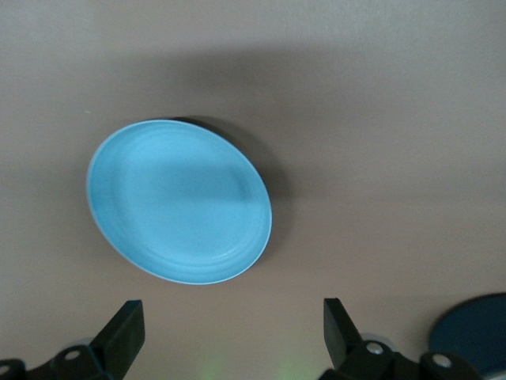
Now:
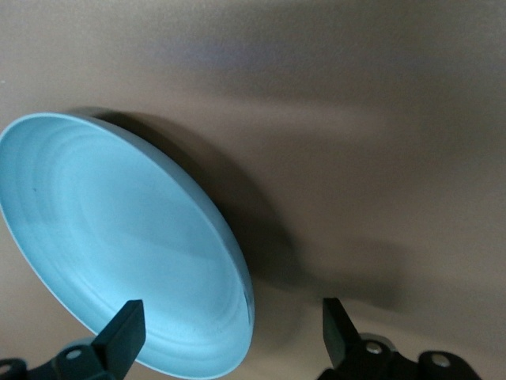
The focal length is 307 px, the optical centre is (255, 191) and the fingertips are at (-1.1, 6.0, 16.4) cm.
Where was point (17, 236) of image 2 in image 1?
[97, 216]
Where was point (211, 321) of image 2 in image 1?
[232, 241]
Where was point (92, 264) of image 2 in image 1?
[144, 226]
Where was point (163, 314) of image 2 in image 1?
[197, 248]
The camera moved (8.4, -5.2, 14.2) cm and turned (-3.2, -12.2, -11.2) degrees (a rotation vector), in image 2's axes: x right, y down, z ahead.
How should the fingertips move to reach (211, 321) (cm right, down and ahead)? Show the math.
In image 1: (232, 241)
Lens distortion: small
Corrected for the turn = (232, 241) rotated by (3.2, 12.2, 11.2) degrees = (290, 225)
Disparity in y = 225 - 321 = -96 px
Pixels from centre = 225 - 191 = 34 px
Depth = (focal length × move down - pixels from centre × move ahead) / disparity = (307 × (-5.2) - 34 × 14.2) / (-96) = (-1596.4 - 482.8) / (-96) = -2079.2 / (-96) = 21.7 cm
Right of the camera = (x - centre x) × depth / focal length = (211 - 255) × 21.7 / 307 = -3.1 cm
Down from the camera = (y - centre y) × depth / focal length = (321 - 191) × 21.7 / 307 = 9.2 cm
From the fingertips = (right, down, depth) - fingertips = (-3.1, 9.2, 21.7) - (-1.1, 6.0, 16.4) = (-2.0, 3.2, 5.3) cm
Between the fingers? no
